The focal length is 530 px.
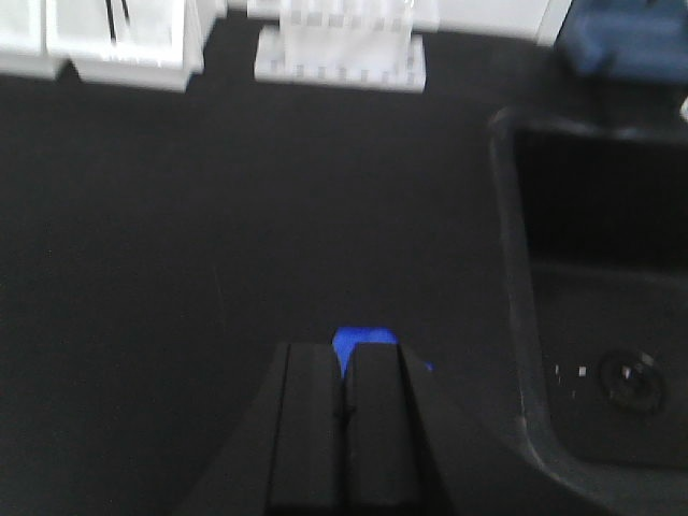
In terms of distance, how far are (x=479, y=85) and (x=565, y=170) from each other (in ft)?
0.522

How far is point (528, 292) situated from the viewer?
19.25 inches

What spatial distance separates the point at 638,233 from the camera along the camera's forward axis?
765 mm

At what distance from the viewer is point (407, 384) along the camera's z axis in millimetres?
103

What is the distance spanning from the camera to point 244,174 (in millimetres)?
542

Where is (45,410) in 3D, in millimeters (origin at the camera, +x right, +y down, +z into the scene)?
(-222, 127, 403)

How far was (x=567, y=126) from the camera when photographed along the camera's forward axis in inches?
24.73

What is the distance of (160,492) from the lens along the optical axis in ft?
1.238

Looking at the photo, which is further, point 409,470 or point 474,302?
point 474,302

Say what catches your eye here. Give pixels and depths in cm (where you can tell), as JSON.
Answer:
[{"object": "blue cloth", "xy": [360, 337]}, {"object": "sink", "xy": [602, 324], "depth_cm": 76.7}]

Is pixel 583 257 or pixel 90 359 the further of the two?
pixel 583 257

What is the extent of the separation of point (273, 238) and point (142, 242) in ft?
0.388

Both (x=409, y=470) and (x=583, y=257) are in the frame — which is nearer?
(x=409, y=470)

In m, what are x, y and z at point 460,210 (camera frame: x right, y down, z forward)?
(0.118, -0.030, 0.535)

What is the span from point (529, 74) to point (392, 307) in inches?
14.83

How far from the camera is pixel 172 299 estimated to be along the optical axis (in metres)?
0.460

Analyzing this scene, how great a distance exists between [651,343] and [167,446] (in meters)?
0.670

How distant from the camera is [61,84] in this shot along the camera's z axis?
603 mm
